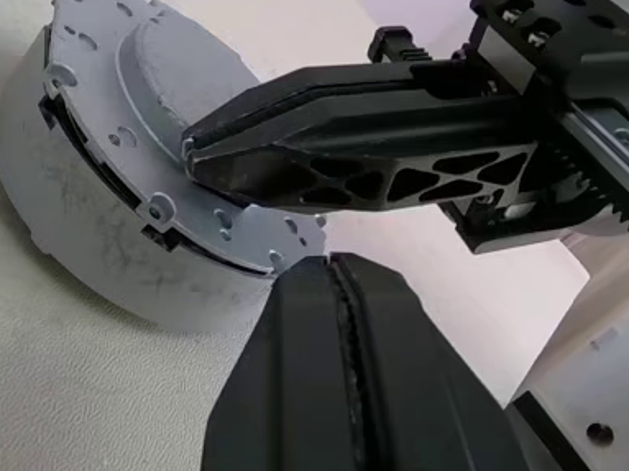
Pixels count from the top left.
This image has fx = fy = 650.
Q1. The motor housing near x=86, y=232 is how far from the spot at pixel x=564, y=87? Reply in plain English.
A1. It's about 10.6 cm.

Q2. How far does the spot at pixel x=564, y=87 lie from the point of view of this shot? Reply in plain English.
A2. Depth: 12.7 cm.

Q3. Determine whether the spot at pixel x=278, y=128 or the spot at pixel x=386, y=33 is closer to the camera. Reply in plain English.
A3. Should be the spot at pixel x=278, y=128.

Q4. Say how much deeper the spot at pixel x=156, y=5 sits than the motor housing near x=86, y=232. Reply in plain English.
A4. The spot at pixel x=156, y=5 sits 5.1 cm further back.

Q5. Guess how far the spot at pixel x=120, y=128 is from the lens. Reply in plain English.
A5. I'd estimate 14.5 cm.

